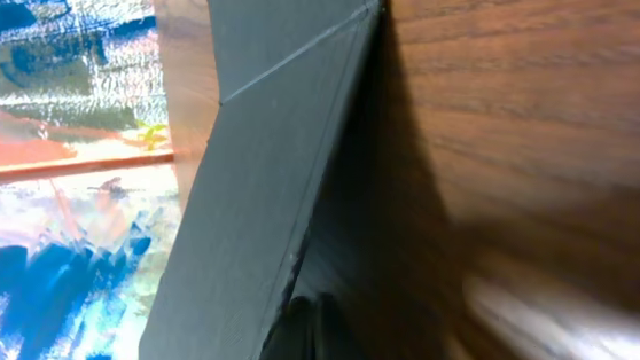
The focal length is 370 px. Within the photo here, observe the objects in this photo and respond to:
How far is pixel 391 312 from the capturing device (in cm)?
10.3

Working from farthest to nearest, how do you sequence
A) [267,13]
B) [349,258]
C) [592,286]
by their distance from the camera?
1. [267,13]
2. [349,258]
3. [592,286]

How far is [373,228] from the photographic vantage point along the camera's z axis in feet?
0.344

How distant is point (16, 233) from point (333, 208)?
99.7 centimetres

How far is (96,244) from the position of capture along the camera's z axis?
909mm

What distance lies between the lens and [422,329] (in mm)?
91

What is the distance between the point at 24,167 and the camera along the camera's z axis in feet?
2.624

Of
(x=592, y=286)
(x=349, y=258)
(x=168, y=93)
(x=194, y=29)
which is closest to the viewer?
(x=592, y=286)

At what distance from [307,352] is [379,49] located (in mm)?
69

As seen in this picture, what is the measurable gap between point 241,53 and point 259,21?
0.036 m

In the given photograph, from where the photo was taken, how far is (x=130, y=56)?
0.824m

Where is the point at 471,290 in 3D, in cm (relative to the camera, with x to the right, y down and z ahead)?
(3.0, 2.2, 7.4)

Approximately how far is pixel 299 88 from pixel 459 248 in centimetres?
7.3

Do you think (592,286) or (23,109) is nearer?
(592,286)

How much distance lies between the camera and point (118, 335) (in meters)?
0.998

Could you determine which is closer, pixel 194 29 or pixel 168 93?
pixel 194 29

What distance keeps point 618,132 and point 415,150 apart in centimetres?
3.9

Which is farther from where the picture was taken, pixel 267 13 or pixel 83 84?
pixel 83 84

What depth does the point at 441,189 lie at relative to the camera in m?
0.078

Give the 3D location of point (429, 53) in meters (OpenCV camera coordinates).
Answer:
(0.022, -0.025, 0.075)

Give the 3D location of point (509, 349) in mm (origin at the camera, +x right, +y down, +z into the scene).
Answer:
(35, 31, 68)

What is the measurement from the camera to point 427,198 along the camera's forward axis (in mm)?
82

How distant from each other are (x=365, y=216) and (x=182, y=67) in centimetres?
42.6
